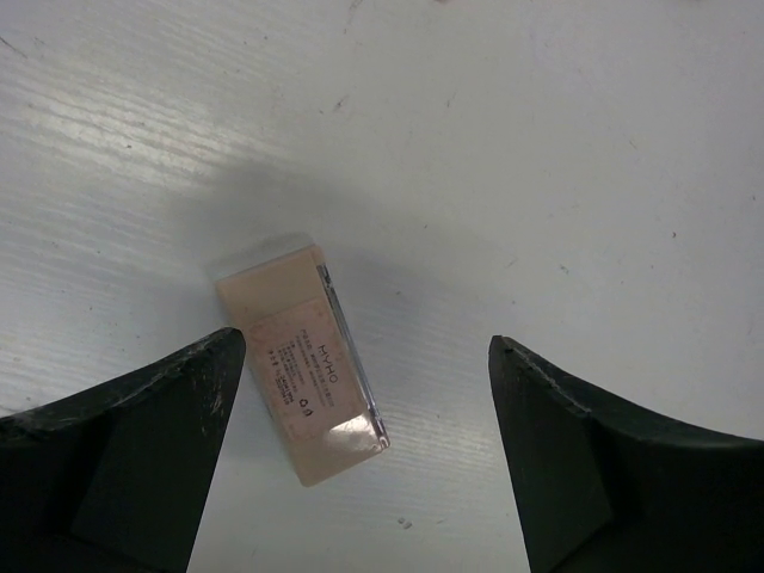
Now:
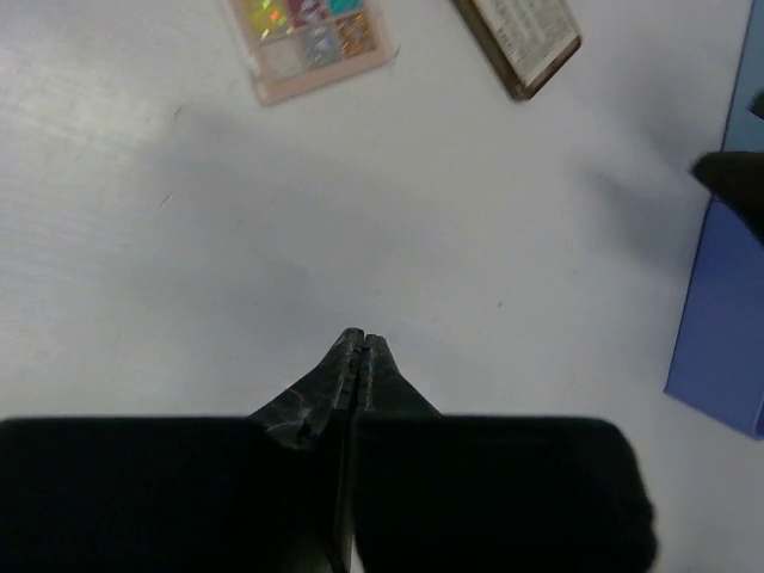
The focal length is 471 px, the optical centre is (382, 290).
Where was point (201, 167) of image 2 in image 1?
[374, 66]
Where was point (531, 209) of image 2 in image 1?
[708, 123]
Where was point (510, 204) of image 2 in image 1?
[686, 117]
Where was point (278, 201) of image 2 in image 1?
[452, 106]
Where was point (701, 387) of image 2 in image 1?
out of view
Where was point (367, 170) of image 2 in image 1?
[540, 73]
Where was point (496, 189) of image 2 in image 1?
[671, 98]
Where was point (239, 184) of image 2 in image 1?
[412, 86]
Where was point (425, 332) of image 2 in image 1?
[598, 265]
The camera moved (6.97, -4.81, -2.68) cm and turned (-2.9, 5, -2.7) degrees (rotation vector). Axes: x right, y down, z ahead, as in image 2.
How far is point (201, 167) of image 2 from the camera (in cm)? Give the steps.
Same point in image 1: (374, 66)
Lens distortion: small
Corrected for the turn = (374, 66) rotated by (2.9, -5, 2.7) degrees = (343, 34)
Disparity in x = 343 - 201 = 142 px
Pixels from centre = 343 - 382 = -39 px
Depth = (focal length * move right - pixels from centre * move ahead) / disparity = (471 * 6.97 - (-39) * (-2.68)) / 142 = (3282.87 - 104.52) / 142 = 3178.35 / 142 = 22.4 cm
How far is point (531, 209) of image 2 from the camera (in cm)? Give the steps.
Same point in image 1: (708, 123)
Lens distortion: small
Corrected for the turn = (708, 123) rotated by (2.9, -5, 2.7) degrees = (663, 120)
Disparity in x = 663 - 531 = 132 px
Pixels from centre = 663 - 382 = 281 px
Depth = (focal length * move right - pixels from centre * move ahead) / disparity = (471 * 6.97 - 281 * (-2.68)) / 132 = (3282.87 - (-753.08)) / 132 = 4035.95 / 132 = 30.6 cm
